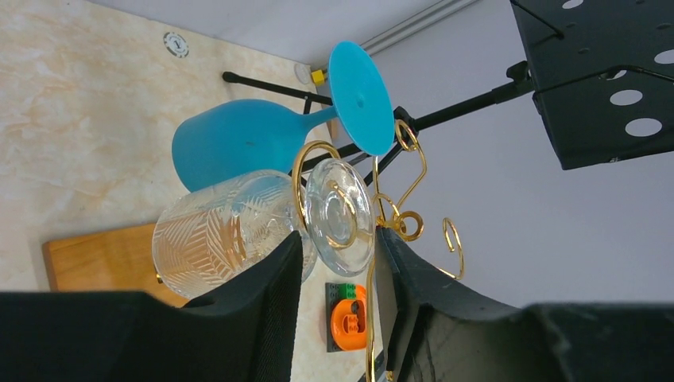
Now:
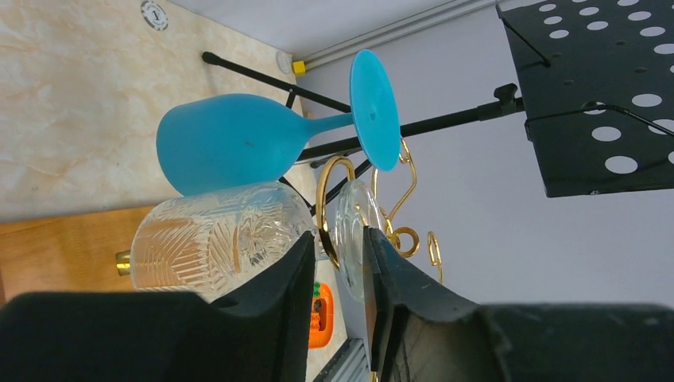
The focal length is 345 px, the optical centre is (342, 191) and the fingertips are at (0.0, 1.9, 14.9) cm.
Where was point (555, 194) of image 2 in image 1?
[572, 166]
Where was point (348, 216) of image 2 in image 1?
[318, 194]
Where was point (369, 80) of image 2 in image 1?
[353, 70]
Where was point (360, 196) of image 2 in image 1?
[336, 174]
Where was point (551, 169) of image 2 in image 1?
[565, 141]
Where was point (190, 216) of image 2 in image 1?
[193, 212]
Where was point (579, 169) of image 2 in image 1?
[597, 138]
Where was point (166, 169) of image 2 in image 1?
[181, 175]
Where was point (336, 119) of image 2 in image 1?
[327, 112]
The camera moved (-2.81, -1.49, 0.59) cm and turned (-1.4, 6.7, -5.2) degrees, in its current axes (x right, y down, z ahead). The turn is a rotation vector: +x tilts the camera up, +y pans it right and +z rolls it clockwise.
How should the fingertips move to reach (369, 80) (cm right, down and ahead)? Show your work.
Same point in image 1: (353, 70)
Lens distortion: small
Without the rotation = (353, 70) rotated by (1.4, -6.7, 5.2) degrees = (324, 60)
Parallax in x = 324 − 369 = -45 px
Pixels from centre = 324 − 342 = -18 px
Depth = (focal length × move right − pixels from centre × move ahead) ÷ parallax = (345 × (-2.81) − (-18) × 0.59) ÷ (-45) = (-969.45 − (-10.62)) ÷ (-45) = -958.83 ÷ (-45) = 21.3 cm
Right of the camera = (x − centre x) × depth ÷ focal length = (369 − 342) × 21.3 ÷ 345 = 1.7 cm
Down from the camera = (y − centre y) × depth ÷ focal length = (80 − 191) × 21.3 ÷ 345 = -6.9 cm
Offset = (right, down, depth) − fingertips = (1.7, -6.9, 21.3) − (0.0, 1.9, 14.9) = (1.7, -8.8, 6.4) cm
Would closing now pinch that exact spot? no
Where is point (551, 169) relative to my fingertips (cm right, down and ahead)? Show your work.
Same point in image 1: (565, 141)
Lens distortion: small
Without the rotation = (565, 141) rotated by (1.4, -6.7, 5.2) degrees = (516, 153)
Parallax in x = 516 − 551 = -35 px
Pixels from centre = 516 − 342 = 174 px
Depth = (focal length × move right − pixels from centre × move ahead) ÷ parallax = (345 × (-2.81) − 174 × 0.59) ÷ (-35) = (-969.45 − 102.66) ÷ (-35) = -1072.11 ÷ (-35) = 30.6 cm
Right of the camera ≈ 18.7 cm
Down from the camera ≈ -1.9 cm
Offset = (right, down, depth) − fingertips = (18.7, -1.9, 30.6) − (0.0, 1.9, 14.9) = (18.7, -3.8, 15.7) cm
Would closing now pinch that exact spot? no
